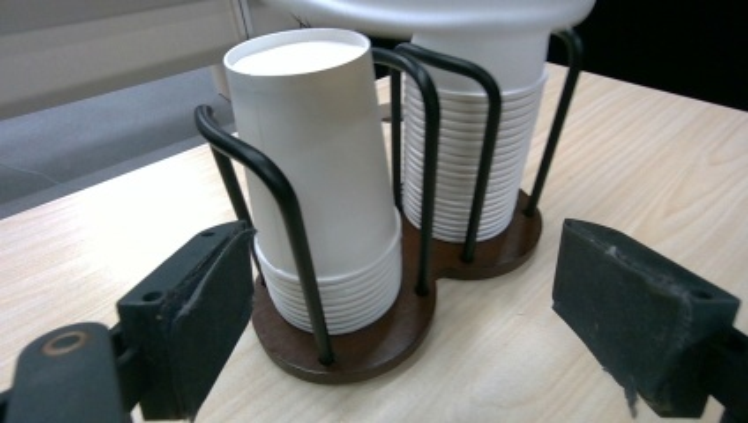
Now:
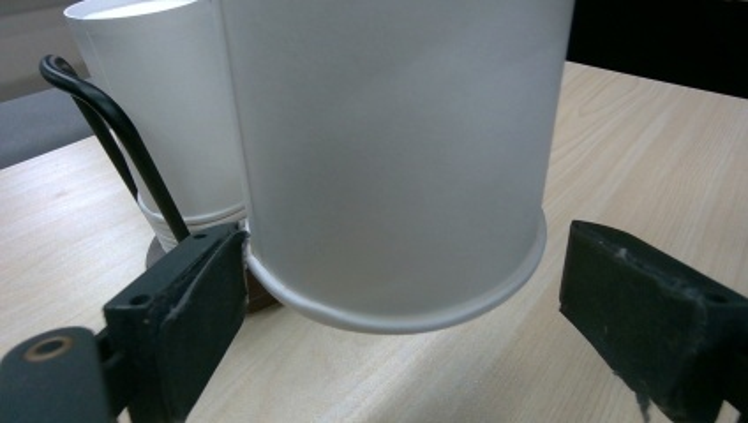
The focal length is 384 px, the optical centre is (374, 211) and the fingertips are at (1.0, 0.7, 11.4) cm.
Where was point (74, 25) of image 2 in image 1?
[237, 80]
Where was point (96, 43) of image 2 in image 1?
[259, 100]
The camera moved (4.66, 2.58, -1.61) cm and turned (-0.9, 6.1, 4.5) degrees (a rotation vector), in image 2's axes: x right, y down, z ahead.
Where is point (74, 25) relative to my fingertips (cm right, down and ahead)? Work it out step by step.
Same point in image 1: (237, 80)
Lens distortion: small
Corrected for the turn = (237, 80) rotated by (0.9, -6.1, -4.5) degrees = (177, 80)
Shift in x = 177 − 74 = 103 px
Pixels from centre = 177 − 374 = -197 px
Depth = (focal length × move right − pixels from centre × move ahead) / shift = (384 × 4.66 − (-197) × (-1.61)) / 103 = (1789.44 − 317.17) / 103 = 1472.27 / 103 = 14.3 cm
Right of the camera = (x − centre x) × depth / focal length = (74 − 374) × 14.3 / 384 = -11.2 cm
Down from the camera = (y − centre y) × depth / focal length = (25 − 211) × 14.3 / 384 = -6.9 cm
Offset = (right, down, depth) − fingertips = (-11.2, -6.9, 14.3) − (1.0, 0.7, 11.4) = (-12.2, -7.6, 2.9) cm
Between the fingers? no
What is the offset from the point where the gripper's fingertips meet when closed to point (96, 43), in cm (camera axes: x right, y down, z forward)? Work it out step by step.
Same point in image 1: (259, 100)
Lens distortion: small
Corrected for the turn = (259, 100) rotated by (0.9, -6.1, -4.5) degrees = (203, 100)
Shift in x = 203 − 96 = 107 px
Pixels from centre = 203 − 374 = -171 px
Depth = (focal length × move right − pixels from centre × move ahead) / shift = (384 × 4.66 − (-171) × (-1.61)) / 107 = (1789.44 − 275.31) / 107 = 1514.13 / 107 = 14.2 cm
Right of the camera = (x − centre x) × depth / focal length = (96 − 374) × 14.2 / 384 = -10.3 cm
Down from the camera = (y − centre y) × depth / focal length = (43 − 211) × 14.2 / 384 = -6.2 cm
Offset = (right, down, depth) − fingertips = (-10.3, -6.2, 14.2) − (1.0, 0.7, 11.4) = (-11.3, -6.9, 2.8) cm
Between the fingers? no
